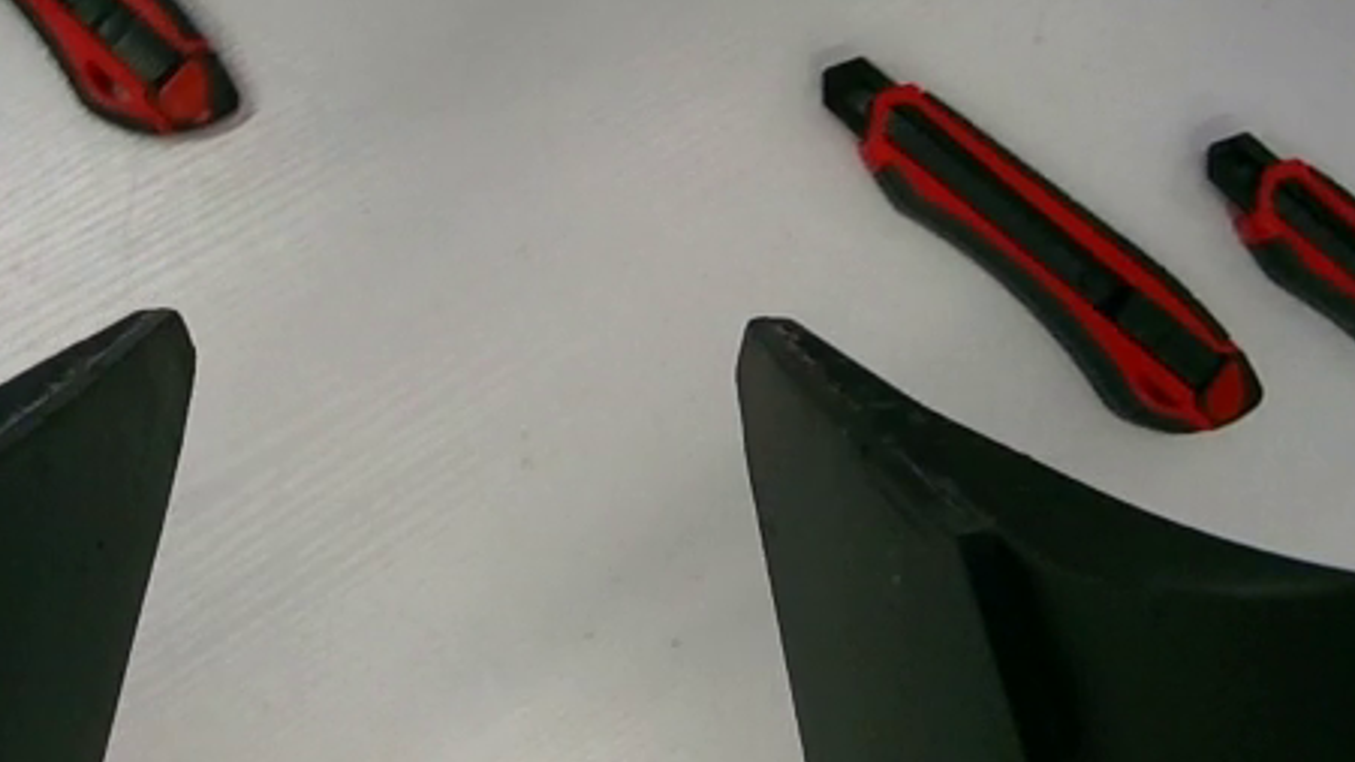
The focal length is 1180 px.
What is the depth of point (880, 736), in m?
0.096
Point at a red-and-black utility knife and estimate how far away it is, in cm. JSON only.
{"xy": [1154, 353], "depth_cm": 33.7}
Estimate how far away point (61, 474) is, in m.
0.110
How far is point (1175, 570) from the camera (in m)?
0.070
